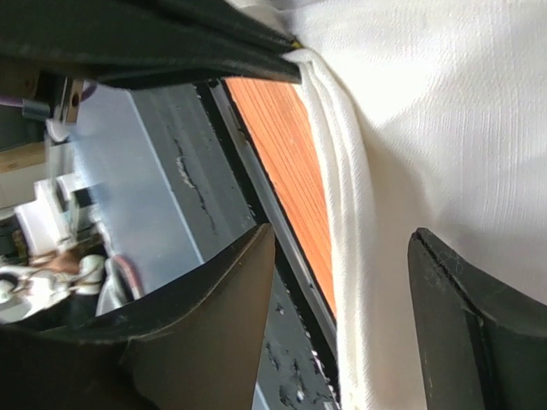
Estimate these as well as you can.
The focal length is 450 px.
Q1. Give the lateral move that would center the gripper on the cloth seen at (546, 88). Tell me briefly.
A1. Approximately 6 centimeters to the right.

